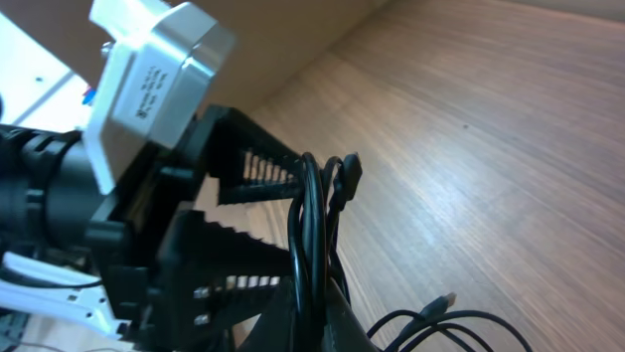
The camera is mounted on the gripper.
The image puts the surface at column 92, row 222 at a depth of 11.7 centimetres.
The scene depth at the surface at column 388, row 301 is 40.9 centimetres.
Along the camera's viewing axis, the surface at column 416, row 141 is 53.2 centimetres out.
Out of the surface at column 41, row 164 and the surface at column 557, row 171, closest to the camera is the surface at column 41, row 164.
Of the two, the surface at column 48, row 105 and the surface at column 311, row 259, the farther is the surface at column 48, row 105.
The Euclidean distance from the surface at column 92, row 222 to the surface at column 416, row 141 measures 49.1 centimetres.
